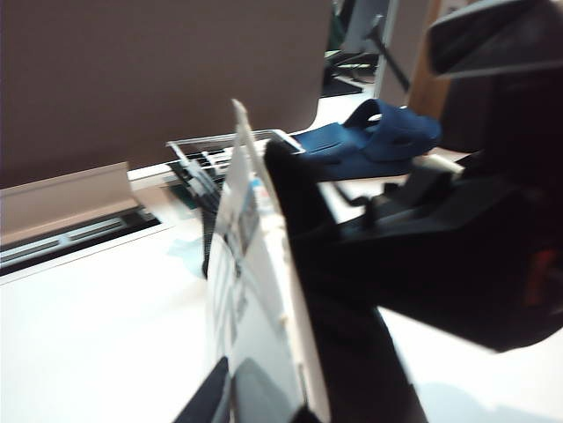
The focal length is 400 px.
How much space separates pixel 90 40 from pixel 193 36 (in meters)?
0.144

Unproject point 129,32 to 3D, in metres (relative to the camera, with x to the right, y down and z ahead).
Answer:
(-0.210, -0.238, 0.529)

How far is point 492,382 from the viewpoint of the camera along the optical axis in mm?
364

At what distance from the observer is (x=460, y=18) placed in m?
0.160

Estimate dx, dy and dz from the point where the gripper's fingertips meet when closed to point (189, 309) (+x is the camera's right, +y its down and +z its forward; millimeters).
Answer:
(-94, 62, 319)

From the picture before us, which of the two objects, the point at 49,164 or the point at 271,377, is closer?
the point at 271,377

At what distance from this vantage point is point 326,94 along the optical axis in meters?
1.164

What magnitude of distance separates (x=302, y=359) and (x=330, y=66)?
1.346 metres

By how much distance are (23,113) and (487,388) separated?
0.591 meters

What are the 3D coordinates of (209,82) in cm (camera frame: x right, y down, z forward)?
(-12.7, -20.8, 64.0)

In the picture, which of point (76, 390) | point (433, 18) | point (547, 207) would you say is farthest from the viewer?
point (433, 18)

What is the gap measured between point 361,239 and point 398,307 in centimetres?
3.0

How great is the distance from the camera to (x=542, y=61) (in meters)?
0.145

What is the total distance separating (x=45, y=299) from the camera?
0.413m

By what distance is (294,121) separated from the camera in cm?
80.2

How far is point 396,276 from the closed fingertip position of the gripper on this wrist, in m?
0.075

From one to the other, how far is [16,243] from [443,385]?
50.1cm

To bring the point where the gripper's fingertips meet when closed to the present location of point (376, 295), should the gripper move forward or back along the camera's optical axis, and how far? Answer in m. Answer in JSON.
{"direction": "forward", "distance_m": 0.055}

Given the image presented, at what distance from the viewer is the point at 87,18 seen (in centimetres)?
49.1

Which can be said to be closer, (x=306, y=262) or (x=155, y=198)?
(x=306, y=262)

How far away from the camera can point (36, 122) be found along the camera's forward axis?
506 mm

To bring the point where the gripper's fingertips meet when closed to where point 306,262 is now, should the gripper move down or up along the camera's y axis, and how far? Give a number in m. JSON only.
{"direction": "up", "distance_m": 0.020}

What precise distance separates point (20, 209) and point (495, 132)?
54.3cm

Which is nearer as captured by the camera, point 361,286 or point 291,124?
point 361,286

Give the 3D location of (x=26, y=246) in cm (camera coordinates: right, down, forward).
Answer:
(-31.7, 4.1, 48.6)

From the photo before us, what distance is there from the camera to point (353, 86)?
4.108 feet

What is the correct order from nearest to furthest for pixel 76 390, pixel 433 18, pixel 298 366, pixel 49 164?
pixel 298 366
pixel 76 390
pixel 49 164
pixel 433 18
